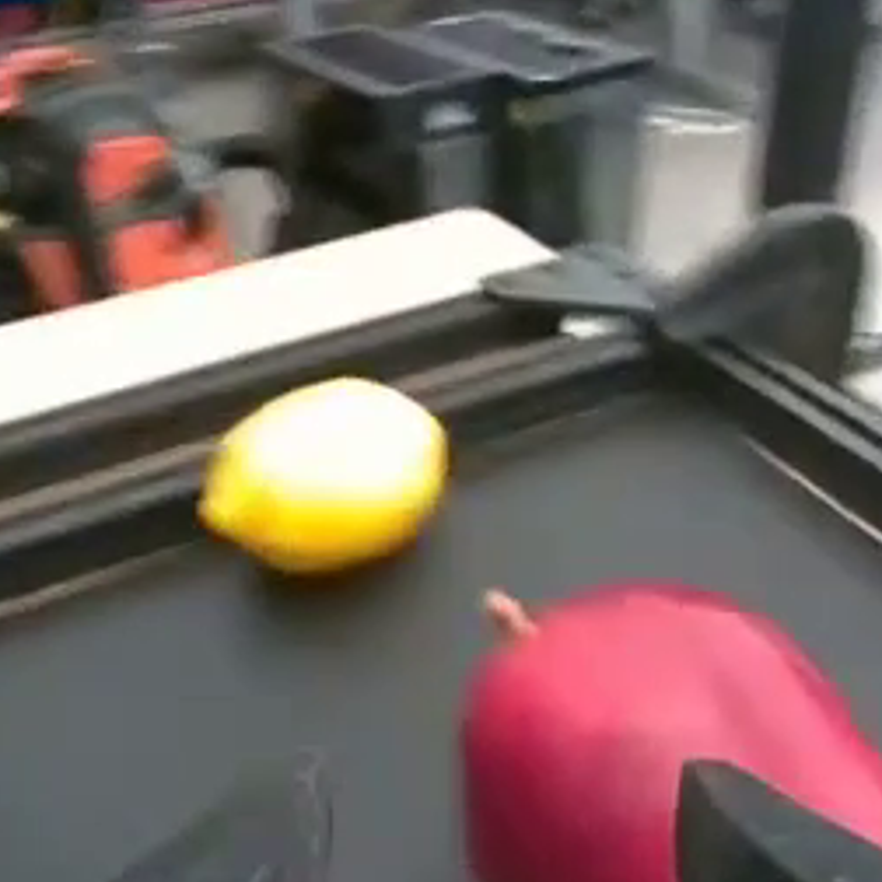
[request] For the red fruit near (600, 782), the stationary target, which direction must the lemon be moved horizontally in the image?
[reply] right
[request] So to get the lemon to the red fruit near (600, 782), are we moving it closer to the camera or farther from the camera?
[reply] closer
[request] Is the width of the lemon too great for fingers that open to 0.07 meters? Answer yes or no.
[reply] no
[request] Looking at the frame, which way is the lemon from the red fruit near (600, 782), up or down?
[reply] up
